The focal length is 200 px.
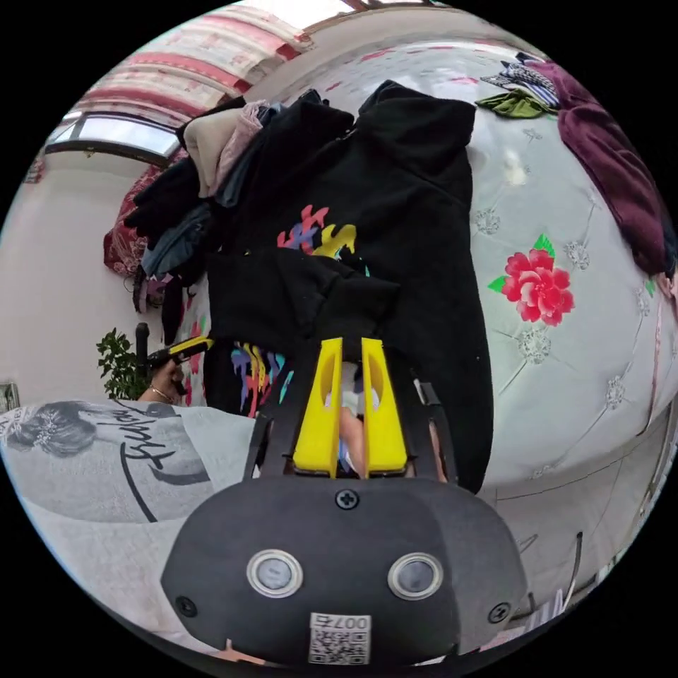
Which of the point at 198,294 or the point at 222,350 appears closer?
the point at 222,350

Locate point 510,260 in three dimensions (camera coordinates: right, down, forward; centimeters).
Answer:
(19.8, -10.0, 16.7)

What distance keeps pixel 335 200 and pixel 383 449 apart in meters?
0.375

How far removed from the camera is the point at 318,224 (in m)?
0.321

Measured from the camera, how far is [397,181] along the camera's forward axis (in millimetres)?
217

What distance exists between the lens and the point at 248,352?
0.421 meters

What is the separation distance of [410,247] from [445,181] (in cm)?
10.8

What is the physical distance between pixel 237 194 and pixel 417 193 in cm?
65.9

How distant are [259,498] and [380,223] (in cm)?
29.9

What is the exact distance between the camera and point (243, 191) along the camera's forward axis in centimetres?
52.7

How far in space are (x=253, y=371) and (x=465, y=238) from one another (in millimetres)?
451

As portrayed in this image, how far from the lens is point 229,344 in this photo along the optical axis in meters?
0.483

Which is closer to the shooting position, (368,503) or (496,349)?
(368,503)

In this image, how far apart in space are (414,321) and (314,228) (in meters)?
0.253

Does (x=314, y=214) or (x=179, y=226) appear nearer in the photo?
(x=314, y=214)

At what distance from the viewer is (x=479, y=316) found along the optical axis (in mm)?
185

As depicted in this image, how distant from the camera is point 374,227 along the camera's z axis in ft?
0.810

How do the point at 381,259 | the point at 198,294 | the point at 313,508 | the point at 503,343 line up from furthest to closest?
the point at 198,294, the point at 381,259, the point at 503,343, the point at 313,508

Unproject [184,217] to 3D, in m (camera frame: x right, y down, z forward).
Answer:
(-0.639, -0.527, 0.554)

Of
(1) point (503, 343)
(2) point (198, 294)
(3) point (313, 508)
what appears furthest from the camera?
(2) point (198, 294)

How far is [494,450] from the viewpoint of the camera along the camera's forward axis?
0.170 meters

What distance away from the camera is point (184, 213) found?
54.7 centimetres

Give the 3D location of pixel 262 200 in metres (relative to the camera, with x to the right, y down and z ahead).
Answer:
(-0.206, -0.382, 0.414)
